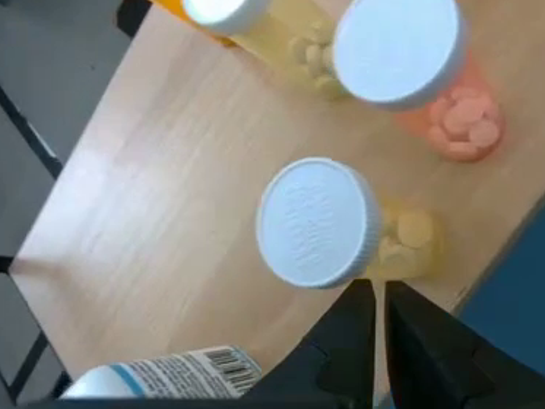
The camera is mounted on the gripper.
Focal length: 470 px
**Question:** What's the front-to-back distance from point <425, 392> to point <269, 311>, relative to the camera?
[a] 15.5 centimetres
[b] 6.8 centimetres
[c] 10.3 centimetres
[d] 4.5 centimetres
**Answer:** [c]

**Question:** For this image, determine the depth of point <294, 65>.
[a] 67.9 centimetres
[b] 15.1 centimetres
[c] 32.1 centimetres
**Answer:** [b]

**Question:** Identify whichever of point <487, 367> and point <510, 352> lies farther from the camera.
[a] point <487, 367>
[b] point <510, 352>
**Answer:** [b]

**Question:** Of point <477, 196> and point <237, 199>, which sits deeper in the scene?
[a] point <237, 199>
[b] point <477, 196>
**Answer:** [a]

